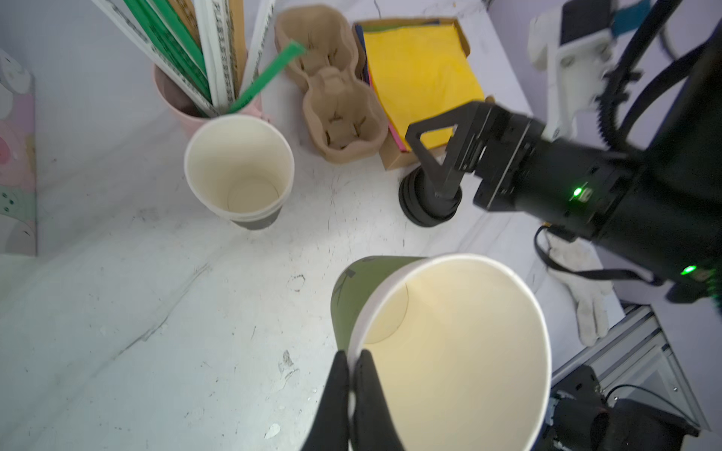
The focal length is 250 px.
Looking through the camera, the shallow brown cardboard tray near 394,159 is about 372mm away.
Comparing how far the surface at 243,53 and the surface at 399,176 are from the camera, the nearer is the surface at 243,53.
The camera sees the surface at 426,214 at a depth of 368mm.
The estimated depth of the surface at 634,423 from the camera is 295mm.
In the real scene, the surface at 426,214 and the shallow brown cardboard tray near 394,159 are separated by 88mm, point to point.
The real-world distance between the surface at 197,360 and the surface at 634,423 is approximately 508mm.
